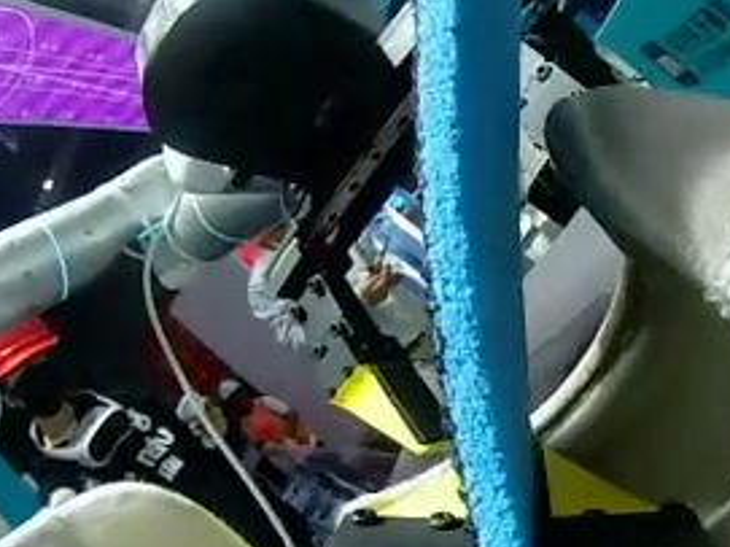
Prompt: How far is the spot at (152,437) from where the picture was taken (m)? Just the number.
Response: 1.359

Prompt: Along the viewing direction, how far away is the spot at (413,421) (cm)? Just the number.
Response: 17.0

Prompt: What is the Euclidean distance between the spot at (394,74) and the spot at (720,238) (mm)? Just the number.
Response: 140

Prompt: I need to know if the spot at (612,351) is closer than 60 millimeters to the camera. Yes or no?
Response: no

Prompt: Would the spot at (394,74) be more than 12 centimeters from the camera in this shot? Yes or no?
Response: yes

